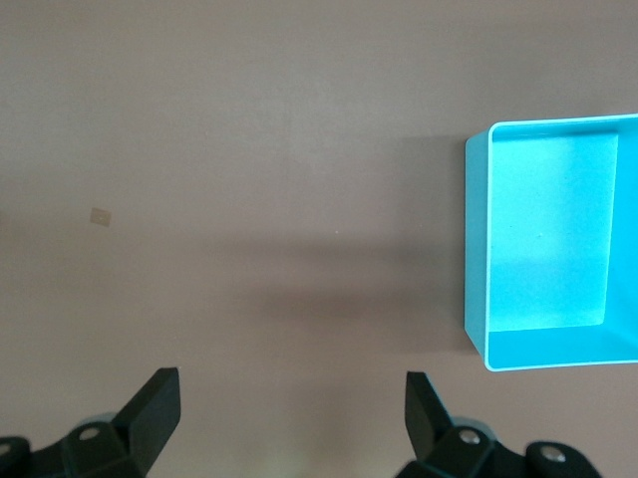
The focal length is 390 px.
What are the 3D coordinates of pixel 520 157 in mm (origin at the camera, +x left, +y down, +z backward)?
(-292, -121, -561)

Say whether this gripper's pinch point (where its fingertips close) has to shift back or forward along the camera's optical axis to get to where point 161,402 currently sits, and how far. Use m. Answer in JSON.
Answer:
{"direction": "back", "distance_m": 0.030}

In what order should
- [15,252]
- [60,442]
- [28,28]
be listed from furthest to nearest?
[15,252]
[28,28]
[60,442]

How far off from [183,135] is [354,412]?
507 mm

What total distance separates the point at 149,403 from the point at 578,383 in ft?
2.337

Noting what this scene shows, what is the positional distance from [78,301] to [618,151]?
0.844 m

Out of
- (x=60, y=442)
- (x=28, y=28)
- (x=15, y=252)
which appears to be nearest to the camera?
(x=60, y=442)

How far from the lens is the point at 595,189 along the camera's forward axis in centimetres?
56.9

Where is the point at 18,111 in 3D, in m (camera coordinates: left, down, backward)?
(0.435, -0.186, -0.549)

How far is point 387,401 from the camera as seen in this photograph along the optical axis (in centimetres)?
62.6

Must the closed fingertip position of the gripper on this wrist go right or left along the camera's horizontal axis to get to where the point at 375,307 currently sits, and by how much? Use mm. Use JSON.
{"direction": "right", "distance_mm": 94}

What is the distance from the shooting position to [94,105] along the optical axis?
54.8 cm

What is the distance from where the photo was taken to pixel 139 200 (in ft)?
1.874

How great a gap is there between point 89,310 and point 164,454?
27.3cm

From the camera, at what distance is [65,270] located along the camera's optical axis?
23.15 inches

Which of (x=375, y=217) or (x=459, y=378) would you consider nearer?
(x=375, y=217)

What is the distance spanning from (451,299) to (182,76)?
51.6cm

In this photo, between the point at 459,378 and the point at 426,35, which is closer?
the point at 426,35

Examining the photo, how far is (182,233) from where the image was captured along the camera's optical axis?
22.81 inches

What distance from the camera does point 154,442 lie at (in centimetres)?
12.7

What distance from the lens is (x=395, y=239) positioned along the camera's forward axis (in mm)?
582

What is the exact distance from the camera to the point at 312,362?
614mm

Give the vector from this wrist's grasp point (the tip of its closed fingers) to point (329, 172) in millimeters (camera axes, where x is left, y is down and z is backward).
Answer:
(-22, -159, -402)

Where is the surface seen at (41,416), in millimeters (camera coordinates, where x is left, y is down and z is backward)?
(460, 290, -628)

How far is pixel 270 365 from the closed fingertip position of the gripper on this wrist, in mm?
478

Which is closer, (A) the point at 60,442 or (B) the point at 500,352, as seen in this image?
(A) the point at 60,442

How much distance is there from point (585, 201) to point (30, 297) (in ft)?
2.827
